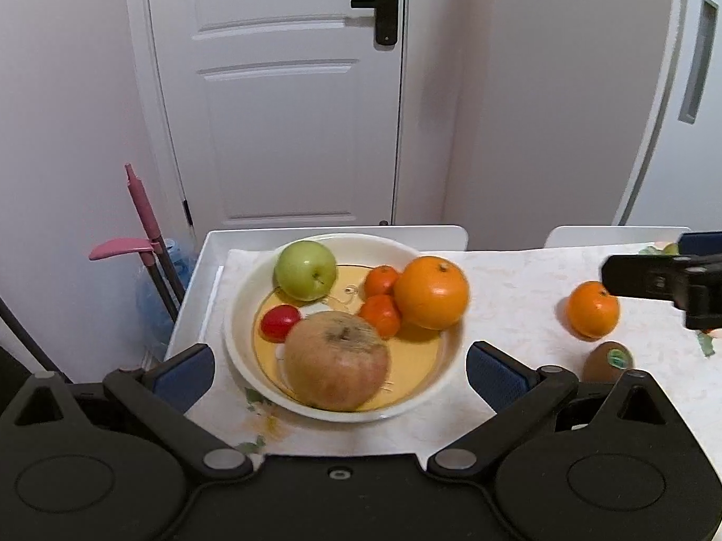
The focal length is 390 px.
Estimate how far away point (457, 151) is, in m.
1.209
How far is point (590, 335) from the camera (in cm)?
31.2
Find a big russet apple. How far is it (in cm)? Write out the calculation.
Position in the image: (337, 366)
Endpoints: (282, 351), (389, 372)
Size in the image = sqrt((389 - 282)^2 + (372 - 351)^2) = 109 px
Actual size ≈ 7.1 cm
Depth = focal length * actual size / size in the image = 390 * 7.1 / 109 = 25.4 cm
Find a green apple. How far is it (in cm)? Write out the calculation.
Position in the image: (305, 269)
Endpoints: (273, 271), (338, 271)
Size in the image = 338 - 273 = 65 px
Actual size ≈ 5.6 cm
Depth = focal length * actual size / size in the image = 390 * 5.6 / 65 = 33.6 cm
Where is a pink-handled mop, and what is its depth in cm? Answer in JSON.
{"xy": [141, 201], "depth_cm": 45.7}
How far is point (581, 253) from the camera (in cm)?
41.4
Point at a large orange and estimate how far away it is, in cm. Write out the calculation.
Position in the image: (431, 284)
Endpoints: (398, 276), (465, 310)
Size in the image = sqrt((465 - 398)^2 + (310 - 276)^2) = 75 px
Actual size ≈ 5.9 cm
Depth = focal length * actual size / size in the image = 390 * 5.9 / 75 = 30.7 cm
